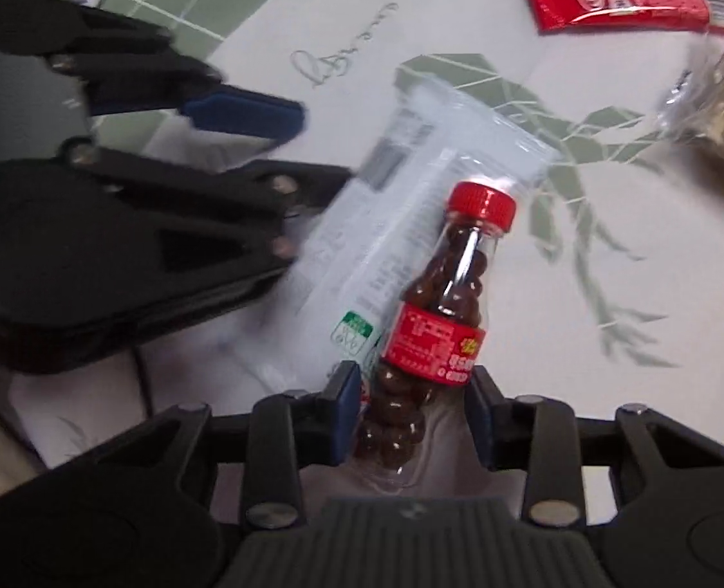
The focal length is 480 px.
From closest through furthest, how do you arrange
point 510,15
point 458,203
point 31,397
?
1. point 458,203
2. point 510,15
3. point 31,397

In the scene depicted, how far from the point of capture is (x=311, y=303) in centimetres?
18.0

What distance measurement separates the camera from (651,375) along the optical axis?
15.1cm

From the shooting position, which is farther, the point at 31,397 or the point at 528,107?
the point at 31,397

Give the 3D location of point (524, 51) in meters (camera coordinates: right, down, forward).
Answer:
(0.068, -0.104, 0.181)

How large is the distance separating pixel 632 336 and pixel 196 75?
183 mm

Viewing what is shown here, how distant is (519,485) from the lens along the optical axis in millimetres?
156

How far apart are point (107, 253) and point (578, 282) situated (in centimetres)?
15.0

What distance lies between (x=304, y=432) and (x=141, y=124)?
19.7cm

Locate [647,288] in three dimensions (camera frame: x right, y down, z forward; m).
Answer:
(0.105, -0.001, 0.156)

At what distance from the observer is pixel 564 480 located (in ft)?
0.208

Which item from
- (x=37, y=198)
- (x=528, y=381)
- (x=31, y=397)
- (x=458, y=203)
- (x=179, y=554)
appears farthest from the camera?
(x=31, y=397)

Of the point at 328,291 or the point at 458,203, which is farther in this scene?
the point at 328,291

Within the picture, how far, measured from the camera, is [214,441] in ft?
0.296

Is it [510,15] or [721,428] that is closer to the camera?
[721,428]

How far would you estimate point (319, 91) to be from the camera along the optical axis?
0.200 meters

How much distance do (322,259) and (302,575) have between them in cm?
14.1

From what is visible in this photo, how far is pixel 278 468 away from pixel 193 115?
135 mm

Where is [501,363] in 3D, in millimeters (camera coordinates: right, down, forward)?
(49, 25, 165)

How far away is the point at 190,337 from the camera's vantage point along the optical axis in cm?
19.6

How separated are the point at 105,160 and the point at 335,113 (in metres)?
0.118

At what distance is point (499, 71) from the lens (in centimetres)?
18.2

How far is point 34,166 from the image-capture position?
8.7cm
